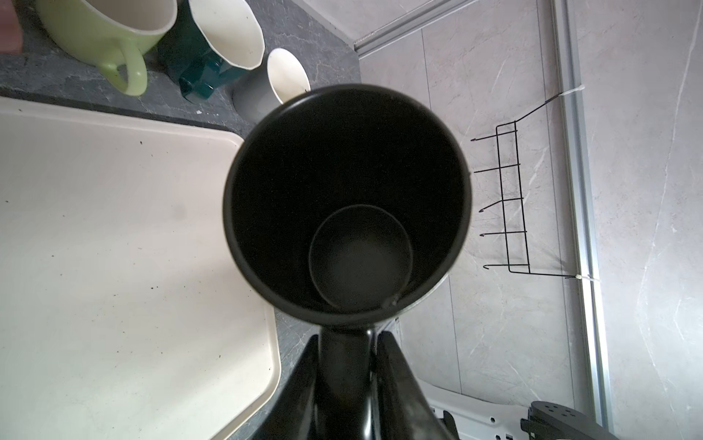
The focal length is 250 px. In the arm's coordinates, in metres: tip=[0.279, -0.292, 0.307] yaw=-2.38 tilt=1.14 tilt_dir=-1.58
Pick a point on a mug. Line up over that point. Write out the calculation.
Mug: at (106, 32)
Where the gripper would land: (116, 304)
Gap right in the picture ~ -0.062 m
Gap up in the picture ~ 0.203 m
Picture right, in the arm's axes = (cos(yaw), sin(yaw)) = (cos(-2.38), sin(-2.38)) = (-0.724, -0.690)
Picture up, in the arm's axes = (-sin(yaw), cos(yaw)) = (0.690, -0.724)
Move = gap right * picture right + gap up * picture up = -0.062 * (-0.724, -0.690) + 0.203 * (0.690, -0.724) = (0.185, -0.104) m
Goal = tip + move = (0.279, -0.292) + (0.185, -0.104) = (0.464, -0.396) m
Distance to move = sqrt(0.185**2 + (-0.104)**2) = 0.212 m
Already lined up (within 0.02 m)? 0.212 >= 0.02, so no
